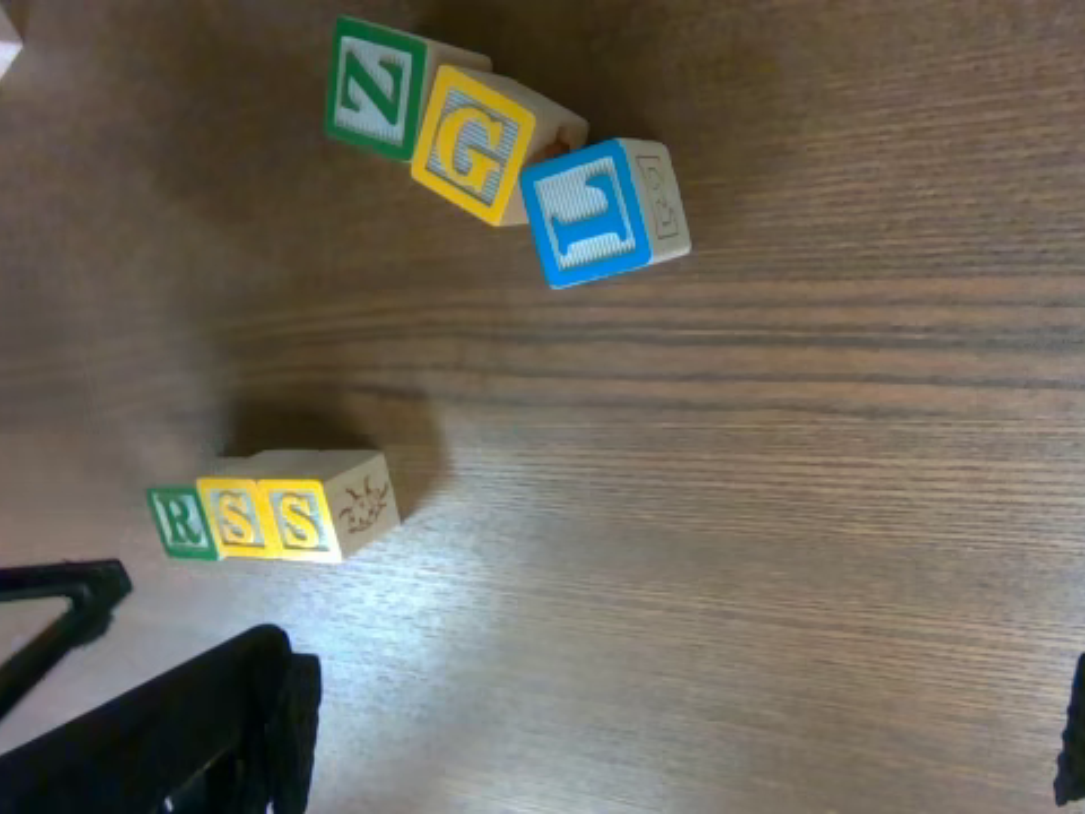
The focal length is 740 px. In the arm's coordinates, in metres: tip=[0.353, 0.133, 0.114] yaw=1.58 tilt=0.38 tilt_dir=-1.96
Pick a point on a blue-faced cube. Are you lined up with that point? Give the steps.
Blue-faced cube: pixel (600, 193)
Spot straight below the gripper: (810, 414)
Error right in the image ≈ -0.049 m
Error up in the image ≈ 0.058 m
Image right, in the arm's axes = (cos(yaw), sin(yaw)) = (cos(1.58), sin(1.58)) = (-0.009, 1.000)
Image up, in the arm's axes = (-sin(yaw), cos(yaw)) = (-1.000, -0.009)
Move = error right × image right + error up × image up = -0.049 × (-0.009, 1.000) + 0.058 × (-1.000, -0.009) = (-0.058, -0.050) m
Target = tip + move = (0.353, 0.133) + (-0.058, -0.050) = (0.295, 0.083) m
Distance to move = √((-0.058)² + (-0.050)²) = 0.077 m
Lined up (within 0.02 m)? 0.077 ≥ 0.02, so no
